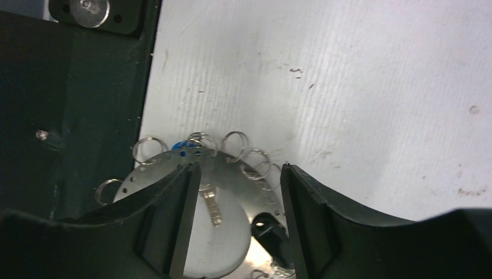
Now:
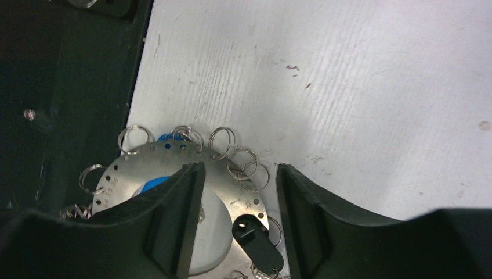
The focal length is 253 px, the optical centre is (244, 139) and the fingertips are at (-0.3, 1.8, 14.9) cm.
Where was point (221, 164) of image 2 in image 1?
[235, 166]
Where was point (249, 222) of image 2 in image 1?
[267, 221]
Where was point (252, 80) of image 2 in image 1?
[258, 85]
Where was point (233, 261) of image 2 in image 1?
[253, 261]
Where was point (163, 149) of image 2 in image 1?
[178, 157]
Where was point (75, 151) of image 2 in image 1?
[89, 168]
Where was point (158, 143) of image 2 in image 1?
[173, 152]
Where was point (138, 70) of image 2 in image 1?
[147, 84]
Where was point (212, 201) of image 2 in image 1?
[228, 203]
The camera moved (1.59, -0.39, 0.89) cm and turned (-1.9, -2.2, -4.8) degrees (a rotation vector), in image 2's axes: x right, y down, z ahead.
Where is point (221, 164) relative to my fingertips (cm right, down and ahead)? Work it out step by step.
In image 1: (235, 166)
Lens distortion: small
Corrected for the turn = (235, 166) rotated by (1.9, 2.2, 4.8) degrees = (243, 157)
Parallax in x = 243 - 221 = 22 px
Pixels from centre = 243 - 244 = -1 px
Depth = (focal length * move right - pixels from centre * move ahead) / parallax = (253 * 1.59 - (-1) * 0.89) / 22 = (402.27 - (-0.89)) / 22 = 403.16 / 22 = 18.3 cm
Right of the camera = (x - centre x) * depth / focal length = (221 - 244) * 18.3 / 253 = -1.7 cm
Down from the camera = (y - centre y) * depth / focal length = (164 - 139) * 18.3 / 253 = 1.8 cm
Offset = (right, down, depth) - fingertips = (-1.7, 1.8, 18.3) - (-0.3, 1.8, 14.9) = (-1.4, 0.0, 3.4) cm
Would the fingertips close on that exact spot? no
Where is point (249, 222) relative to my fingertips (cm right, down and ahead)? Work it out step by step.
In image 1: (267, 221)
Lens distortion: small
Corrected for the turn = (267, 221) rotated by (1.9, 2.2, 4.8) degrees = (270, 214)
Parallax in x = 270 - 249 = 21 px
Pixels from centre = 270 - 244 = 26 px
Depth = (focal length * move right - pixels from centre * move ahead) / parallax = (253 * 1.59 - 26 * 0.89) / 21 = (402.27 - 23.14) / 21 = 379.13 / 21 = 18.1 cm
Right of the camera = (x - centre x) * depth / focal length = (249 - 244) * 18.1 / 253 = 0.4 cm
Down from the camera = (y - centre y) * depth / focal length = (222 - 139) * 18.1 / 253 = 5.9 cm
Offset = (right, down, depth) - fingertips = (0.4, 5.9, 18.1) - (-0.3, 1.8, 14.9) = (0.7, 4.1, 3.2) cm
Would the fingertips close on that exact spot? no
